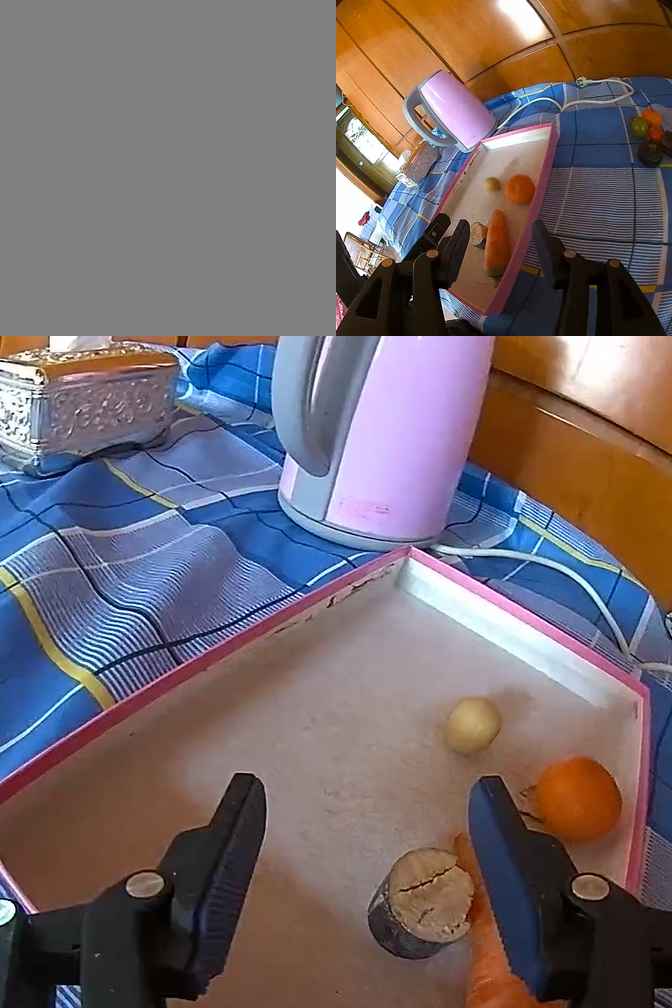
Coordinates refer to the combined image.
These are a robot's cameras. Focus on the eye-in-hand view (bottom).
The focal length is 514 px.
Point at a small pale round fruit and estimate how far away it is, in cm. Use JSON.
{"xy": [473, 726], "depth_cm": 23.1}
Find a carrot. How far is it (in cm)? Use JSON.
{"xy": [502, 997], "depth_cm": 12.5}
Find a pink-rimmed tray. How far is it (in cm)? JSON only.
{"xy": [105, 723], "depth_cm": 15.5}
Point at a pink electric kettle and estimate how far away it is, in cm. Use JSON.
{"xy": [387, 386], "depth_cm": 31.6}
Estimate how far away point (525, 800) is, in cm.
22.5
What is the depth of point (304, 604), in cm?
25.1
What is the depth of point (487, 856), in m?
0.098
